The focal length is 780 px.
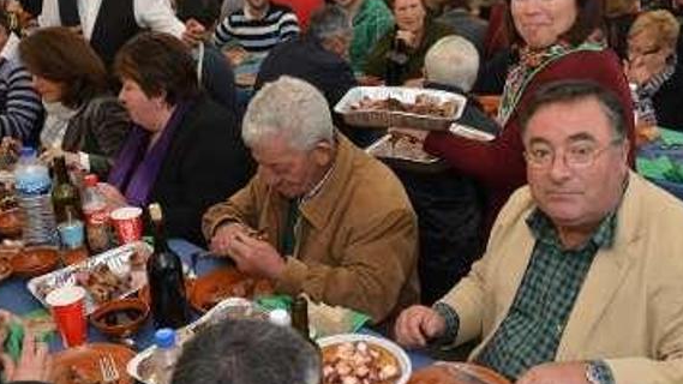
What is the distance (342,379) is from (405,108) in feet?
5.23

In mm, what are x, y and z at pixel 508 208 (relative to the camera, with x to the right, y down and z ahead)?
(509, 49, 2369)

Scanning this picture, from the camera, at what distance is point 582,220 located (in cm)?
203

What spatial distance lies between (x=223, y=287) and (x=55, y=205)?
0.92m

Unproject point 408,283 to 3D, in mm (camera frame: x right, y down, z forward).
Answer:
(246, 335, 2855)

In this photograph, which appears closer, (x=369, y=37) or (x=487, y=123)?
(x=487, y=123)

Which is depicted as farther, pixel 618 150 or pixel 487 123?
pixel 487 123

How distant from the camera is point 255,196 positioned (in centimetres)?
312

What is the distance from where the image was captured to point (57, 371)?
2203mm

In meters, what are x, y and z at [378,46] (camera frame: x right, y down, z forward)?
(0.30, -1.16, 6.18)

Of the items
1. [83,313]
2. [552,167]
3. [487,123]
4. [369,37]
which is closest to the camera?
[552,167]

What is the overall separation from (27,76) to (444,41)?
2331 mm

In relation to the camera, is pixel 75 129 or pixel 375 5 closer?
pixel 75 129

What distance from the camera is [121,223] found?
9.66ft

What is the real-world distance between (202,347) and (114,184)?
2.33 meters

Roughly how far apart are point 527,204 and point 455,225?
101cm

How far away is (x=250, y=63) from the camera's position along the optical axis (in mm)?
6364

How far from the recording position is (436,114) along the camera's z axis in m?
3.22

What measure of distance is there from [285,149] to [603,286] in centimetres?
112

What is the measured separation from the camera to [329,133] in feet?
8.83

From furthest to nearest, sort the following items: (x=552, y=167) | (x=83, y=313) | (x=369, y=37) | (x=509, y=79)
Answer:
1. (x=369, y=37)
2. (x=509, y=79)
3. (x=83, y=313)
4. (x=552, y=167)

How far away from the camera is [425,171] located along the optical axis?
10.7 ft

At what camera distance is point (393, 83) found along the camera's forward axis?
5.89 metres
